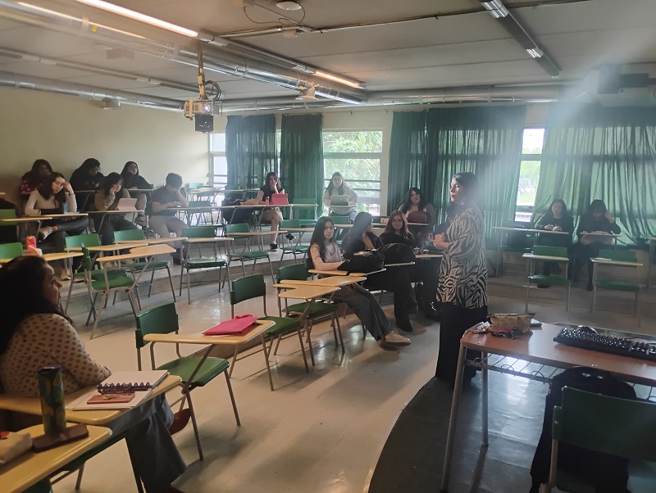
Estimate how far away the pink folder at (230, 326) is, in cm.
342.9
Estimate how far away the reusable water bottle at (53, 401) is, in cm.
189.6
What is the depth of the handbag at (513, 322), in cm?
267.0
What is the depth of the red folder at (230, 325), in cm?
342.9
